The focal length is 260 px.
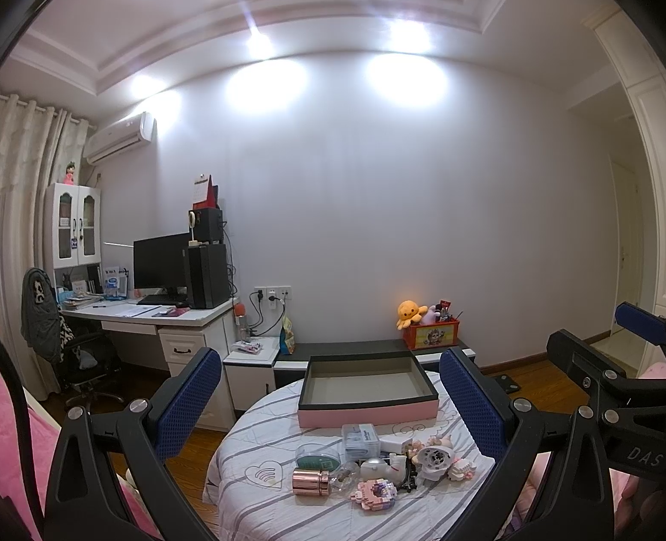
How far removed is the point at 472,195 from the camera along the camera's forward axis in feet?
5.245

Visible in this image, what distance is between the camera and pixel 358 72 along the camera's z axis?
154.7cm

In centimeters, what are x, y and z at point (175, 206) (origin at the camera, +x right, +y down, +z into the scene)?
(-115.6, -47.7, 164.9)

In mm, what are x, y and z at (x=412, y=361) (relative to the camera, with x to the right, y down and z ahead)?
(209, 238, 640)

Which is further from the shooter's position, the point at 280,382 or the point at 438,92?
the point at 438,92

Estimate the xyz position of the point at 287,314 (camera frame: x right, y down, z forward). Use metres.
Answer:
(-0.296, 0.288, 1.684)

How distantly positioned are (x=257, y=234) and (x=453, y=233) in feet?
4.227

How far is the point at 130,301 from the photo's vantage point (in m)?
1.573

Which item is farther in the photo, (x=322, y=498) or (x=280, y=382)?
(x=280, y=382)

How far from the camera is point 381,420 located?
17.41 inches

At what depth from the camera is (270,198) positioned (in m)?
1.628

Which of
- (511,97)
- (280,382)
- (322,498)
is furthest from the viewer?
(511,97)

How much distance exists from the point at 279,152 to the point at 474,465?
1.809m

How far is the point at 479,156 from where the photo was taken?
157.5 centimetres

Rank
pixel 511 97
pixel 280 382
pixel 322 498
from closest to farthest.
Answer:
1. pixel 322 498
2. pixel 280 382
3. pixel 511 97

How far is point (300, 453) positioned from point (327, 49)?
2.332m

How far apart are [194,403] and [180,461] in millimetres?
1477

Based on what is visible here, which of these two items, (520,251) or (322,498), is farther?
(520,251)

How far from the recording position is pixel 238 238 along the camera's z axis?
1650 mm

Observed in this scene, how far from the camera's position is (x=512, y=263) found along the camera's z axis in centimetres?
162.6

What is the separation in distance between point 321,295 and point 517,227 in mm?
1532

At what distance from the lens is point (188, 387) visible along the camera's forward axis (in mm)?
78

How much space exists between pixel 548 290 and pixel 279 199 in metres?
2.212
